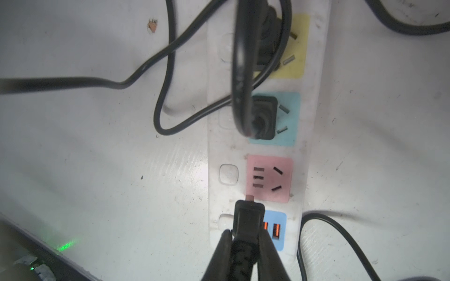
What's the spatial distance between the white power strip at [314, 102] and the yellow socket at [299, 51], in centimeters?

3

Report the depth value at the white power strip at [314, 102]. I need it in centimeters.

11

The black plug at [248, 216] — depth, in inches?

4

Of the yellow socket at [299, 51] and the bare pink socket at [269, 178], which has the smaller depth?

yellow socket

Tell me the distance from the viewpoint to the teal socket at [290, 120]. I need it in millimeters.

111

